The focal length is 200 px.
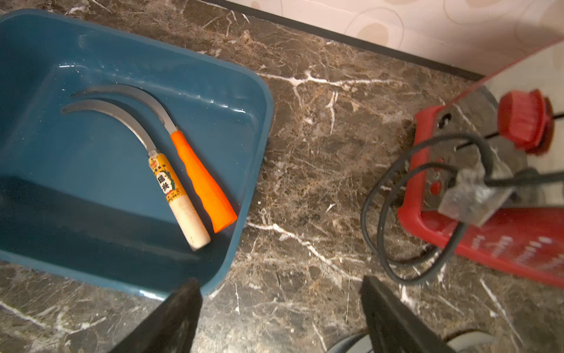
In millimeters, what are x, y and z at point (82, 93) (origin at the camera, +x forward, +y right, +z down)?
(289, -291, -111)

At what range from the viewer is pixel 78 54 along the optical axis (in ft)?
0.907

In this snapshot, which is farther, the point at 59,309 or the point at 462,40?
the point at 462,40

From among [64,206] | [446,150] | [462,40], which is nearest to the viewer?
[446,150]

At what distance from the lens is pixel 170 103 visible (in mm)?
291

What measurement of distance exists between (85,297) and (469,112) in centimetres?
50.1

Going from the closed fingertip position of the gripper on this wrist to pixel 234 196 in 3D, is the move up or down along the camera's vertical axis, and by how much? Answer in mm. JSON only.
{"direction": "up", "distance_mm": 25}

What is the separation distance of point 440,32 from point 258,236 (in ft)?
1.401

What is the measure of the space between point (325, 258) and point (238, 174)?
159 millimetres

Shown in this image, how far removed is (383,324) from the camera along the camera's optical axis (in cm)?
7.8

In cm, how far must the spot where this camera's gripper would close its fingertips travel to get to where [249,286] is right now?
18.4

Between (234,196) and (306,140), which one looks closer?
(234,196)

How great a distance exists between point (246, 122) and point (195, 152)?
8.3cm

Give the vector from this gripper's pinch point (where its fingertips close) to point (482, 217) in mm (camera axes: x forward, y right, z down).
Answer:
(54, 152, -21)

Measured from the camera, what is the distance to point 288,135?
0.984 feet

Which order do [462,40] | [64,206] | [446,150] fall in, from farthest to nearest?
1. [462,40]
2. [64,206]
3. [446,150]

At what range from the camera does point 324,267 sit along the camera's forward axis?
265 millimetres

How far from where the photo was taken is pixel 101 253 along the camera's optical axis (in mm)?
227

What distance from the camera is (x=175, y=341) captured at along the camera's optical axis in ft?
0.254

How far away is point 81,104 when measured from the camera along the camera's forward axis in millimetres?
283

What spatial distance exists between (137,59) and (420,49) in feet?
1.520

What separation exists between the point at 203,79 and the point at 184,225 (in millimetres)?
177

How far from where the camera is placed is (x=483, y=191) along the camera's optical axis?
14.6 cm

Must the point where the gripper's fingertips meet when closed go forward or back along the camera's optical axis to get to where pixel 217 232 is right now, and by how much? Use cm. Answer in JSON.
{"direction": "forward", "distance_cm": 15.1}

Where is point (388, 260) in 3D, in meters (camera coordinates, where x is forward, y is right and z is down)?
(0.266, 0.145, 0.107)

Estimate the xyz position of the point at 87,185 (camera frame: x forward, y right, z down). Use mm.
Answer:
(263, -259, 13)
